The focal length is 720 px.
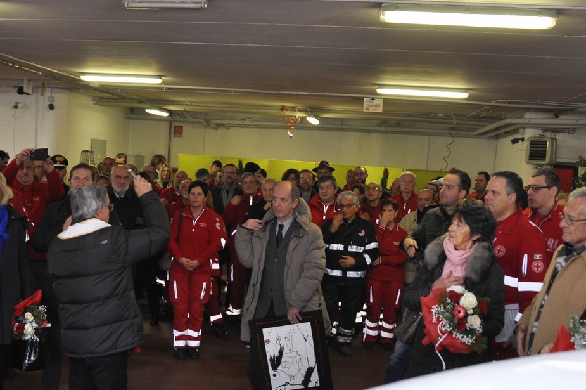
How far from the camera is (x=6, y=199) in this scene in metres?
4.95

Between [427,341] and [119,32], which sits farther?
[119,32]

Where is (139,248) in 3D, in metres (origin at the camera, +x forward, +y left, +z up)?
(4.06, 0.88, -0.31)

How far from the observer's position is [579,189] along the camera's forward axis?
4.29m

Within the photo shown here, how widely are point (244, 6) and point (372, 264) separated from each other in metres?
3.19

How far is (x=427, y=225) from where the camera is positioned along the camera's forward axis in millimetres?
6594

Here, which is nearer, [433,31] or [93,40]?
[433,31]

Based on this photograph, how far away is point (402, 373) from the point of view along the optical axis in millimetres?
4929

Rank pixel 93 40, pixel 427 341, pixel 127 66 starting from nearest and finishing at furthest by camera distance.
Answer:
pixel 427 341, pixel 93 40, pixel 127 66

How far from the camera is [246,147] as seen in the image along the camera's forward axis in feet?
77.2

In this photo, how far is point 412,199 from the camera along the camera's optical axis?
32.6 ft

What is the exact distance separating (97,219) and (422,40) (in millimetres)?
5665

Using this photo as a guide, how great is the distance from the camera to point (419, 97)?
1401 cm

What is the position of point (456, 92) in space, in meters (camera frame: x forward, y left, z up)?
(13.28, -2.87, 1.79)

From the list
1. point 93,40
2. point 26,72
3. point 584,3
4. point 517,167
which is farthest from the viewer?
point 517,167

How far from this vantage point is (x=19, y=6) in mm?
8071

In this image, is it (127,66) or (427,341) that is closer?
(427,341)

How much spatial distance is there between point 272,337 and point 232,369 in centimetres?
204

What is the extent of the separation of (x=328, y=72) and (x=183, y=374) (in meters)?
6.61

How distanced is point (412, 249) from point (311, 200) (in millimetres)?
2672

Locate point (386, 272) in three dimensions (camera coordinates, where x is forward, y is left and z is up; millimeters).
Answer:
(8546, -1093, -913)

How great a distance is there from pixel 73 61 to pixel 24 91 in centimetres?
406

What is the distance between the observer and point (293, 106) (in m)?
18.7
